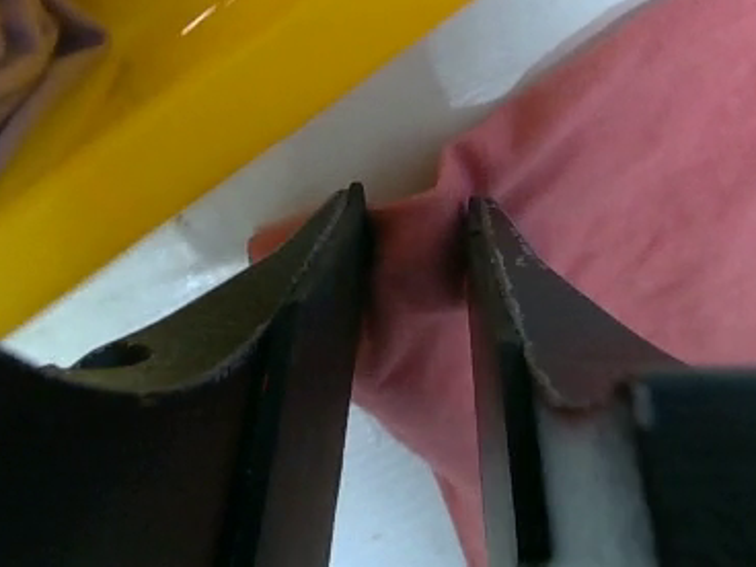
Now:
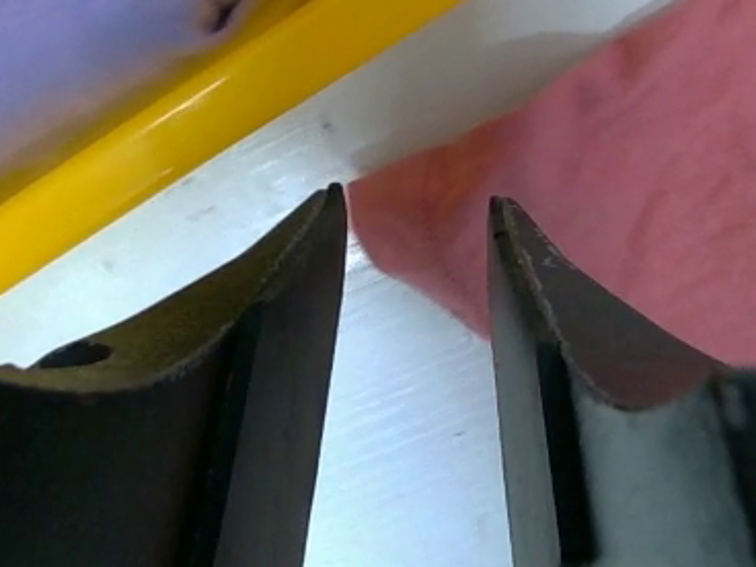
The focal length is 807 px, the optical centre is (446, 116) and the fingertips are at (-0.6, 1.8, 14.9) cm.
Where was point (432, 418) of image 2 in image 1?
[349, 523]
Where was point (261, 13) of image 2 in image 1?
[46, 130]
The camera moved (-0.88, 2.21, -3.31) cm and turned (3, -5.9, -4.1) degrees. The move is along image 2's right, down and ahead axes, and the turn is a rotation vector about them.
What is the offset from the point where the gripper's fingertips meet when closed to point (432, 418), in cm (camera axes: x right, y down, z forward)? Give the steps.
Match in image 1: (349, 523)
Lens distortion: small
Without the rotation = (349, 523) rotated by (-3, 5.9, 4.1) degrees = (400, 568)
Shift in y = 568 - 418 = 150 px
Pixels from centre = 568 - 116 = 452 px
Depth = (focal length · move down - pixels from centre · move ahead) / shift = (807 · 2.21 - 452 · (-3.31)) / 150 = (1783.47 - (-1496.12)) / 150 = 3279.59 / 150 = 21.9 cm
Right of the camera = (x - centre x) · depth / focal length = (432 - 446) · 21.9 / 807 = -0.4 cm
Down from the camera = (y - centre y) · depth / focal length = (418 - 116) · 21.9 / 807 = 8.2 cm
From the fingertips = (right, down, depth) - fingertips = (-0.4, 8.2, 21.9) - (-0.6, 1.8, 14.9) = (0.2, 6.4, 7.0) cm
If I closed now, would that point be between the fingertips? no
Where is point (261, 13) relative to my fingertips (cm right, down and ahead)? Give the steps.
Match in image 1: (46, 130)
Lens distortion: small
Without the rotation = (46, 130) rotated by (-3, 5.9, 4.1) degrees = (143, 146)
Shift in y = 146 - 13 = 133 px
Pixels from centre = 146 - 116 = 30 px
Depth = (focal length · move down - pixels from centre · move ahead) / shift = (807 · 2.21 - 30 · (-3.31)) / 133 = (1783.47 - (-99.3)) / 133 = 1882.77 / 133 = 14.2 cm
Right of the camera = (x - centre x) · depth / focal length = (261 - 446) · 14.2 / 807 = -3.3 cm
Down from the camera = (y - centre y) · depth / focal length = (13 - 116) · 14.2 / 807 = -1.8 cm
From the fingertips = (right, down, depth) - fingertips = (-3.3, -1.8, 14.2) - (-0.6, 1.8, 14.9) = (-2.7, -3.6, -0.7) cm
If I closed now, would that point be between the fingertips? no
